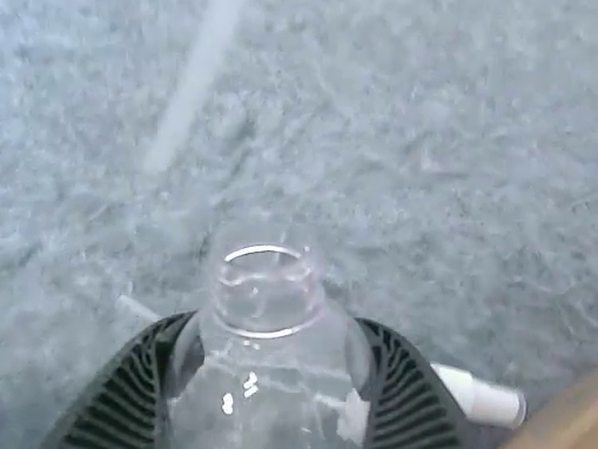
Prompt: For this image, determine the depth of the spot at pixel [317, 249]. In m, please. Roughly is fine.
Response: 0.27 m.

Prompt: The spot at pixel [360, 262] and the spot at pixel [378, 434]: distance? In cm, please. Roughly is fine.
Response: 18 cm.

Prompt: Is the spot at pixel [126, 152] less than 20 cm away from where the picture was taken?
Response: No.

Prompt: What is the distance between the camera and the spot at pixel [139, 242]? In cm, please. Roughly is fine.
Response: 26 cm.

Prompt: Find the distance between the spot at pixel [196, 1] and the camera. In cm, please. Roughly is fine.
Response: 33 cm.

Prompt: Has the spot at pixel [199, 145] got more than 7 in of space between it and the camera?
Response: Yes.

